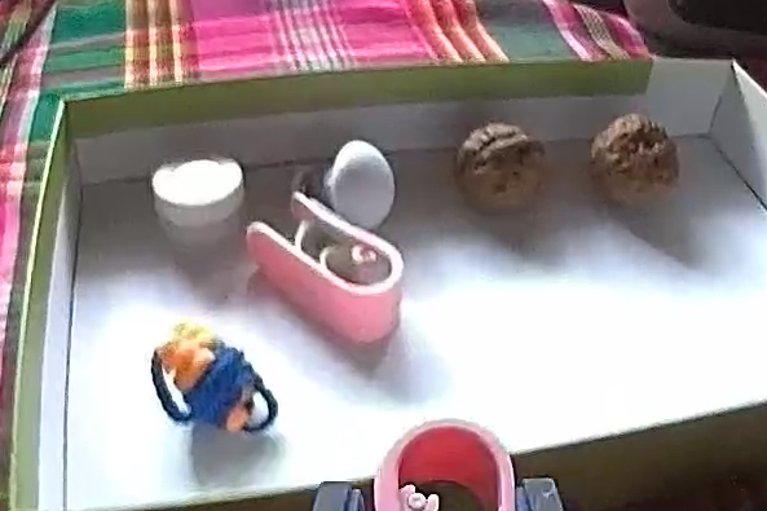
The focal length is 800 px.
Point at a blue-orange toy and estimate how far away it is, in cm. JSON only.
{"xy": [215, 383], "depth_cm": 17.8}
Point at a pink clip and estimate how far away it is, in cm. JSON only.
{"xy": [352, 290], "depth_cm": 20.1}
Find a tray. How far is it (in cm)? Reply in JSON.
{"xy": [746, 318], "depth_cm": 23.3}
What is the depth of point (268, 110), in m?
0.244
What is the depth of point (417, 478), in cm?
12.2
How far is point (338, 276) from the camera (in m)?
0.215
